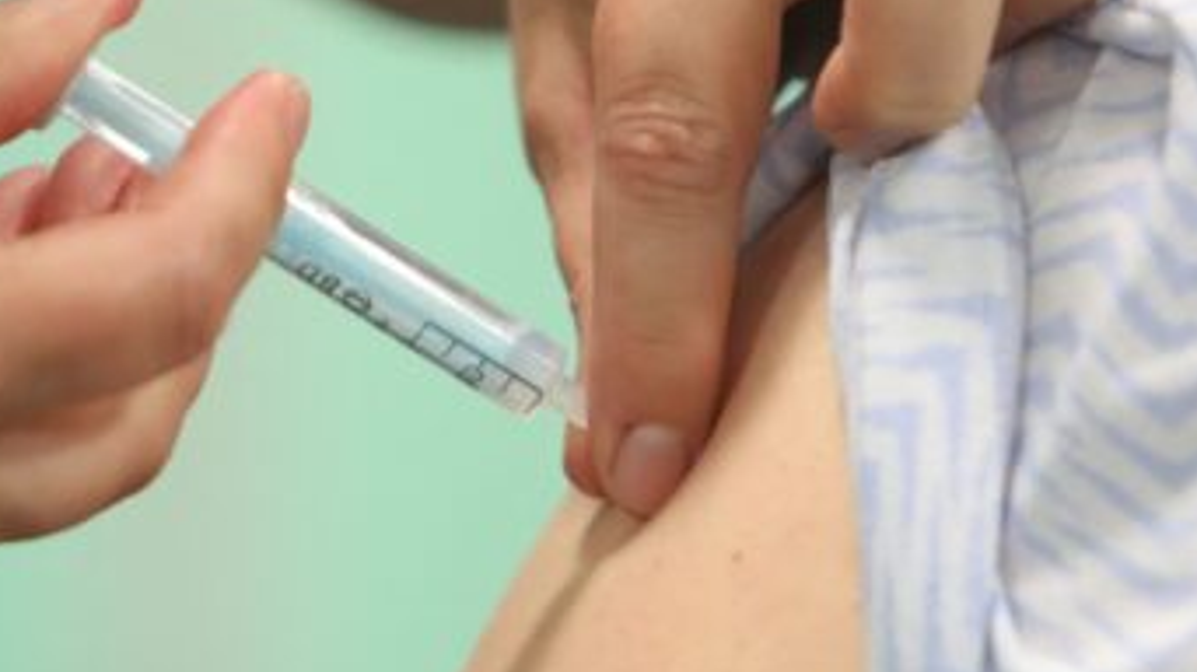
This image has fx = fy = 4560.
How wide does the clear plastic syringe located at (x=358, y=264) measure in centimetres? Answer in JSON.
Answer: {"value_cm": 0.9}
What distance separates the clear plastic syringe located at (x=358, y=264) from the camera in centimetres? Answer in JSON.
Answer: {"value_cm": 52.9}
